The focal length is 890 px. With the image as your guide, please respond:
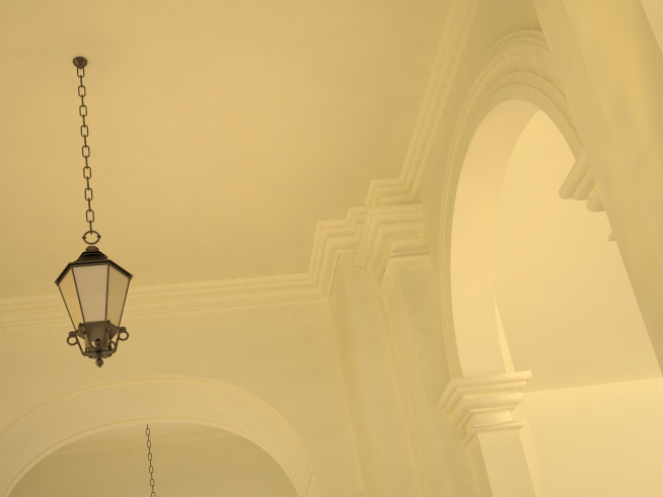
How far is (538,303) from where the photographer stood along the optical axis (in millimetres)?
11933

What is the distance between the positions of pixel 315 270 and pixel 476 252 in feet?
9.02

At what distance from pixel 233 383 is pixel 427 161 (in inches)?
124

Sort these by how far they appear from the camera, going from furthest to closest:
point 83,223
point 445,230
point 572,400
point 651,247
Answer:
point 572,400 → point 83,223 → point 445,230 → point 651,247

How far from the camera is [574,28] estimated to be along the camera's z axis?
3891mm

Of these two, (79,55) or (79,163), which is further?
(79,163)

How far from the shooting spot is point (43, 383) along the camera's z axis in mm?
9177

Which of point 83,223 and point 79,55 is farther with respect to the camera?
point 83,223

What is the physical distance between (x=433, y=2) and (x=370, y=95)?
1.03 metres

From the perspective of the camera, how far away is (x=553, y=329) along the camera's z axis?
502 inches

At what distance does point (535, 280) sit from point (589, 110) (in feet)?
23.2

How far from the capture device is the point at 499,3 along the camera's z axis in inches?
252

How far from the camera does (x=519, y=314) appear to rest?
12.1 meters

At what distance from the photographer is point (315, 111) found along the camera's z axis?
25.6 feet

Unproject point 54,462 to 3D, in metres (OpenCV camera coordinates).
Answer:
(-4.25, 3.26, 13.22)

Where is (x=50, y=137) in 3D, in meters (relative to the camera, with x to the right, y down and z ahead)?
(-2.33, -0.91, 7.50)

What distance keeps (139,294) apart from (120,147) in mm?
2381

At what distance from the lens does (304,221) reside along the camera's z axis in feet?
30.1

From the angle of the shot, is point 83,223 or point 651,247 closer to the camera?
point 651,247

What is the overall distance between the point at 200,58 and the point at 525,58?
2.56 m

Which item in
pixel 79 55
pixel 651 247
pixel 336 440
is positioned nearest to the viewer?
pixel 651 247

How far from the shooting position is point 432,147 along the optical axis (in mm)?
8084

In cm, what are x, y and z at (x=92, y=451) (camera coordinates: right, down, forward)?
(-368, 312, 1333)
